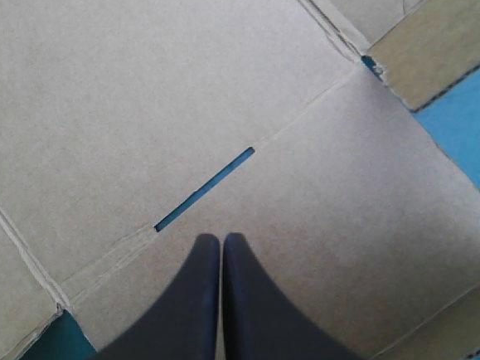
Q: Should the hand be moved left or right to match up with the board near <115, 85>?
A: Left
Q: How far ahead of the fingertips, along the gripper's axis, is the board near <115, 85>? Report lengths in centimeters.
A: 9.4 cm
